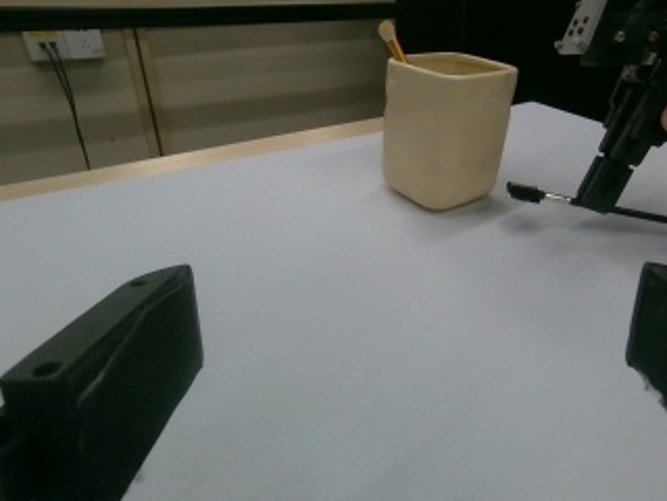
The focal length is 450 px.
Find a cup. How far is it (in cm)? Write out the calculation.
Position in the image: (449, 130)
Endpoints: (383, 128), (504, 134)
Size in pixels = sqrt((504 - 383)**2 + (134 - 128)**2) = 121 px
True size ~ 9.7 cm
Distance from the camera = focal length * true size / size in pixels = 450 * 9.7 / 121 = 36.1 cm
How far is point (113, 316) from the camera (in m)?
0.068
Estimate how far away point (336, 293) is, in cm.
28.2
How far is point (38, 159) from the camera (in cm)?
123.7
